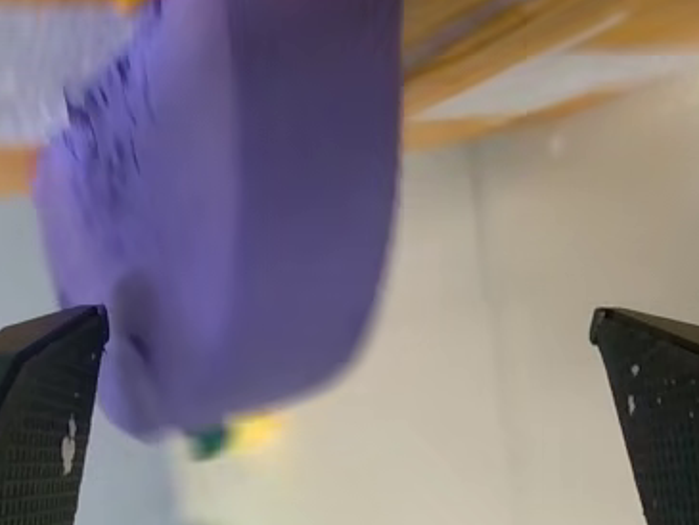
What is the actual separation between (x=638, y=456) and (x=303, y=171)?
5.7cm

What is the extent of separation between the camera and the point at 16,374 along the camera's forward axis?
7.2 cm

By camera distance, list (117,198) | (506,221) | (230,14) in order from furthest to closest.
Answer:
(506,221), (117,198), (230,14)

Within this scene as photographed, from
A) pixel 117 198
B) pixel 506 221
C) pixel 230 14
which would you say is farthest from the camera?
pixel 506 221

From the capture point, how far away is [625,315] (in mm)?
103

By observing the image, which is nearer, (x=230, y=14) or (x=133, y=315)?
(x=230, y=14)

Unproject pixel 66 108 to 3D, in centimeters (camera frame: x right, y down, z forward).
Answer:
(-4.6, -2.5, 11.8)

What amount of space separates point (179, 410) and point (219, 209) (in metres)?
0.035

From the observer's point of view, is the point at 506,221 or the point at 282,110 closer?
the point at 282,110

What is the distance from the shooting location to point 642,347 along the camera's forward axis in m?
0.097

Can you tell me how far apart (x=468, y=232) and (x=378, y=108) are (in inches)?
7.82

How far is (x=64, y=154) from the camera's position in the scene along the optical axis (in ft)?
0.395

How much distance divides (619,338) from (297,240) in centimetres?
4.6

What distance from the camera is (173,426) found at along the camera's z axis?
4.24 inches

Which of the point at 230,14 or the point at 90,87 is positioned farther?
the point at 90,87

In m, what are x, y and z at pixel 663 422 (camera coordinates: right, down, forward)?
(0.037, 0.019, 0.092)

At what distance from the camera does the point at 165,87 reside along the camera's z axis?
3.31 inches

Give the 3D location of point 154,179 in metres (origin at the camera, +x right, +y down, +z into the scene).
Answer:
(-0.024, -0.010, 0.090)

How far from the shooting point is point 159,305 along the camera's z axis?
3.82 inches

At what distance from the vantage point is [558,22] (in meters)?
0.117

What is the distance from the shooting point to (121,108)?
9.9cm

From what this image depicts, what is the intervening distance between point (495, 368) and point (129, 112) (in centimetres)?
20.1

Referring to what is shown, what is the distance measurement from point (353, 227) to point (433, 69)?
0.184 ft
